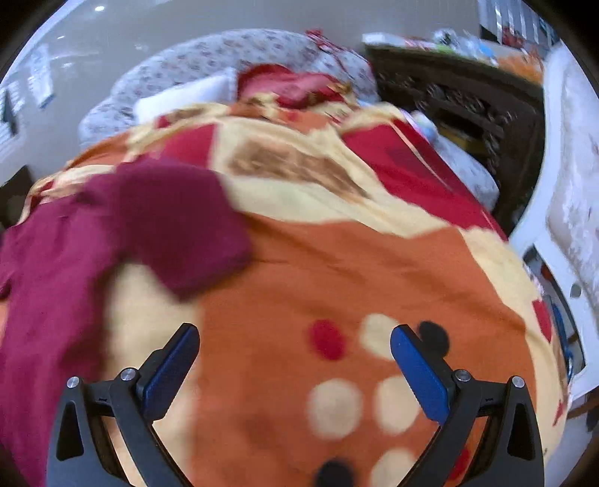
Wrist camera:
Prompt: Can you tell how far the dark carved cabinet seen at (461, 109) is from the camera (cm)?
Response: 49.4 centimetres

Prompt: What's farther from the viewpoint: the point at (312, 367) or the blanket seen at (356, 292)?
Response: the blanket seen at (356, 292)

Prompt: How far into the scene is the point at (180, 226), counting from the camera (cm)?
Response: 15.3 centimetres

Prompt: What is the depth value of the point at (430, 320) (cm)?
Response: 14.4 centimetres

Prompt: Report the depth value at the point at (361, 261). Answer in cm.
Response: 17.2 centimetres

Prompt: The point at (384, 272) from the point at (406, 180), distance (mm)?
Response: 197 millimetres

